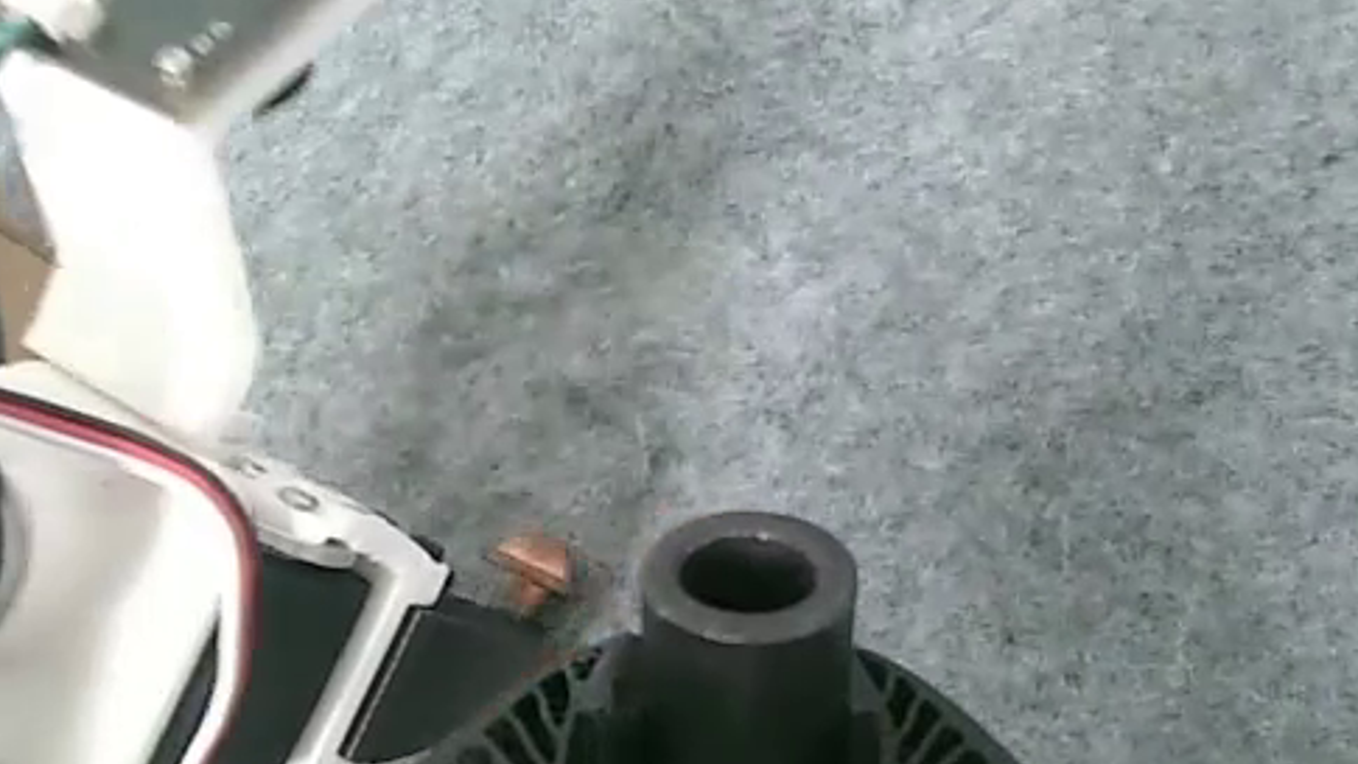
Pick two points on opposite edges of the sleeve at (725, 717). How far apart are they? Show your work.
Real size ≈ 2.2 cm
Endpoints: (607, 713), (851, 723)
Size in the image = √((851 − 607)² + (723 − 713)²) = 244 px
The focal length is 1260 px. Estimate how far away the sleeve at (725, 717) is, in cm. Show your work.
Distance from the camera = focal length × real size ÷ size in the image = 1260 × 2.2 ÷ 244 = 11.4 cm
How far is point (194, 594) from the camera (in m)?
0.16
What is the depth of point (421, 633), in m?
0.19
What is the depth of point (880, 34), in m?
0.29
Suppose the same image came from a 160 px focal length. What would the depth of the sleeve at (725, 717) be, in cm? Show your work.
Distance from the camera = focal length × real size ÷ size in the image = 160 × 2.2 ÷ 244 = 1.4 cm
